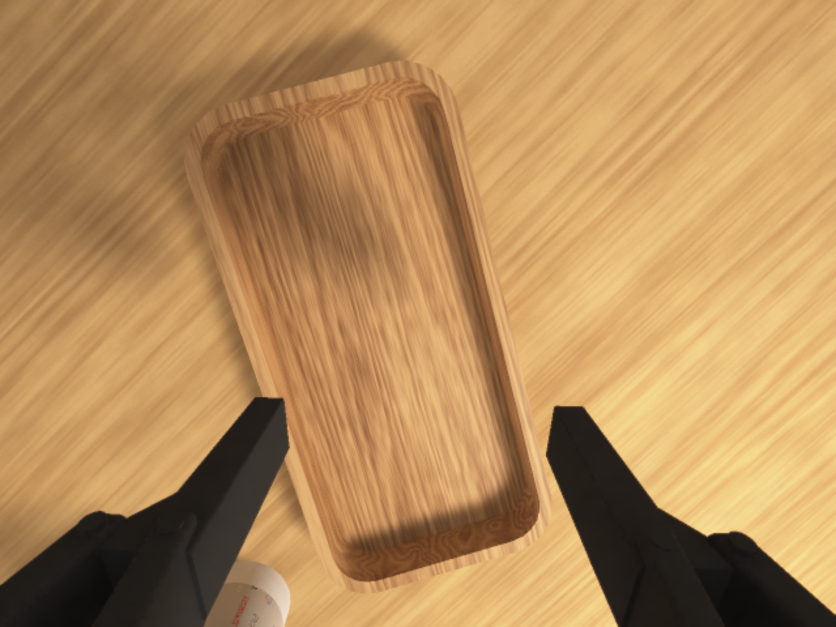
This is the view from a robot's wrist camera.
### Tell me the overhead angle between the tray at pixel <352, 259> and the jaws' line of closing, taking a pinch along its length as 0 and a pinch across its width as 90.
approximately 73 degrees

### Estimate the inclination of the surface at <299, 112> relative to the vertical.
approximately 0 degrees

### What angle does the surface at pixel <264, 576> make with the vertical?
approximately 0 degrees

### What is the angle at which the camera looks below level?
approximately 81 degrees

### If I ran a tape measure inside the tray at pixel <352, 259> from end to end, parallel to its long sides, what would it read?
approximately 221 mm

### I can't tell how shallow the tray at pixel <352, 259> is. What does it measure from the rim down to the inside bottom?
approximately 21 mm

